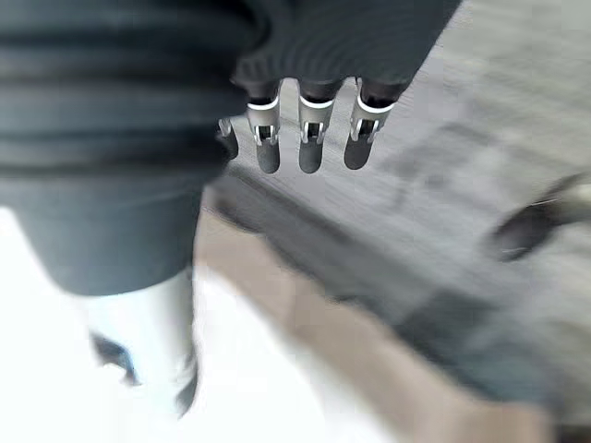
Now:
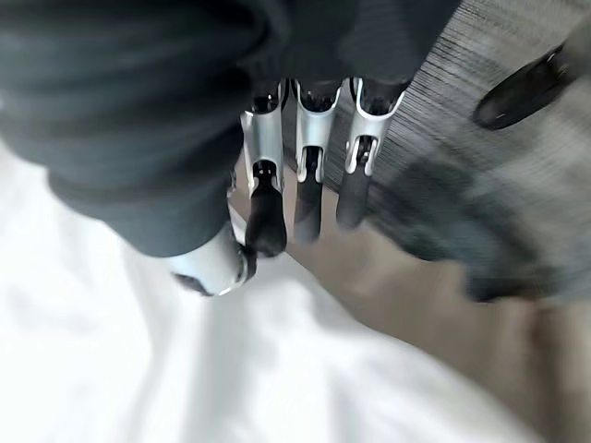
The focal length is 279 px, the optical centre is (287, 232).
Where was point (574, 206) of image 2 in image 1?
out of view
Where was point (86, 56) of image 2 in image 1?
on the gripper
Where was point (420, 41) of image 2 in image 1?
on the gripper
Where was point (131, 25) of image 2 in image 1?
on the gripper
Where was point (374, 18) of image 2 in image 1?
on the gripper
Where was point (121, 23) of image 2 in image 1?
on the gripper
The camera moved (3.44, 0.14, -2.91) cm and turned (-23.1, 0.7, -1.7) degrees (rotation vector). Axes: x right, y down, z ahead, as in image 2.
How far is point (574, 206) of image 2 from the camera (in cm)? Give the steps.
In image 1: out of view, so can't triangulate
Estimated depth ~ 49.8 cm
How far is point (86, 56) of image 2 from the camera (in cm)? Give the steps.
In image 1: it moves with the camera, so can't triangulate
Estimated depth ~ 3.9 cm
